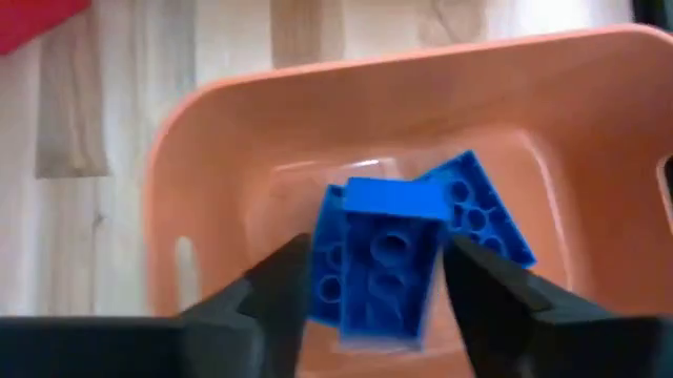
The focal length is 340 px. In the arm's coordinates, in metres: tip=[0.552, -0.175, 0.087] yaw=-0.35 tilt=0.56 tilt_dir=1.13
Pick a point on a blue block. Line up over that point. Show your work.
Blue block: at (384, 270)
Spot straight below the gripper: (374, 249)
Offset right in the image: about 0.003 m
Offset up in the image: about -0.006 m
Image right, in the arm's axes = (cos(yaw), sin(yaw)) = (cos(-0.35), sin(-0.35)) = (0.939, -0.343)
Image up, in the arm's axes = (-sin(yaw), cos(yaw)) = (0.343, 0.939)
Move = offset right * image right + offset up * image up = 0.003 * (0.939, -0.343) + (-0.006) * (0.343, 0.939) = (0.001, -0.007) m
New position = tip + move = (0.552, -0.175) + (0.001, -0.007) = (0.553, -0.182) m
Length of the move = sqrt(0.001^2 + (-0.007)^2) = 0.007 m
Lined up to begin with (within 0.02 m)? 0.007 < 0.02, so yes
